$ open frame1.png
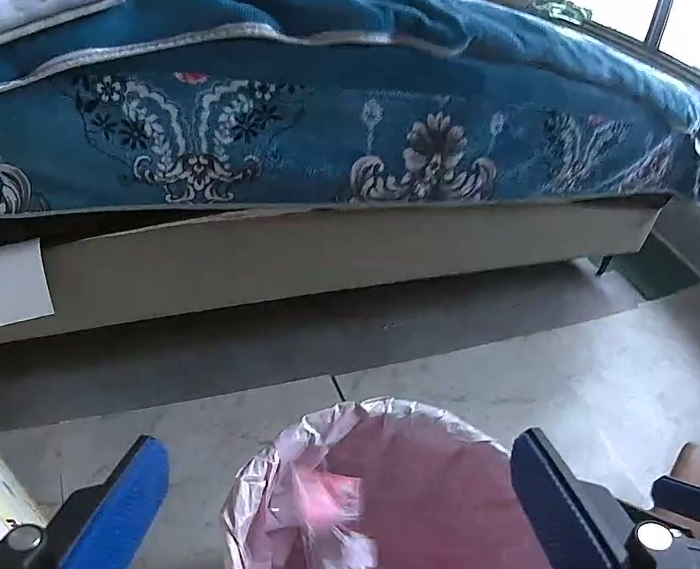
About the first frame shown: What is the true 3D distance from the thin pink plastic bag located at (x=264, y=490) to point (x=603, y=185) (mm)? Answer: 763
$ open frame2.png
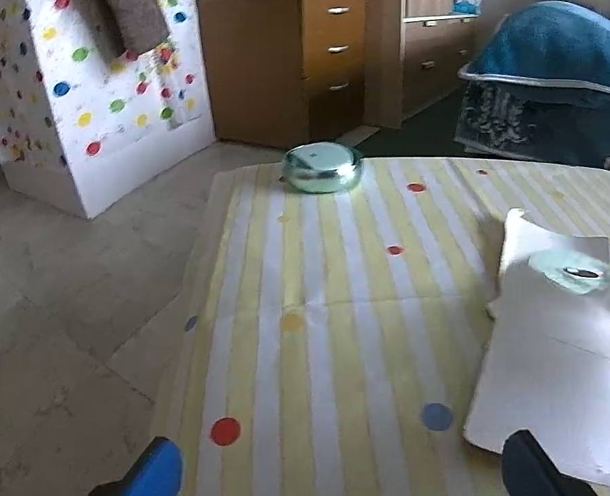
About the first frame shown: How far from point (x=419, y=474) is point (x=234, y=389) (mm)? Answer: 378
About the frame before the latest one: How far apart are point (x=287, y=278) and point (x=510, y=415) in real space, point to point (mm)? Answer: 446
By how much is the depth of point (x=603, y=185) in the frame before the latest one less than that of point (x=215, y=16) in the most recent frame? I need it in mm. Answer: 539
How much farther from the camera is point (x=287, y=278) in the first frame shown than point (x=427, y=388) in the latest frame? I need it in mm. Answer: 480
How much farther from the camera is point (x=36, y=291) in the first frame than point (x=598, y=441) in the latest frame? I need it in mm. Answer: 323
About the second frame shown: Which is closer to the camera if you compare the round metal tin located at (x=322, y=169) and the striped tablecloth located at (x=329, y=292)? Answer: striped tablecloth
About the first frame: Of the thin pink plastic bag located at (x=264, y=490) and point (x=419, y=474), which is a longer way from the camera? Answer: point (x=419, y=474)
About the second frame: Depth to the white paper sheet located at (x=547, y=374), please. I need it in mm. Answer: 184
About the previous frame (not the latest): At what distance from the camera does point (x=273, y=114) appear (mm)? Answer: 464
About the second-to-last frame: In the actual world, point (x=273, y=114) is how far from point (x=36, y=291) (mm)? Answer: 344
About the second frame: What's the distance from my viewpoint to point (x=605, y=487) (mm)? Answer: 129
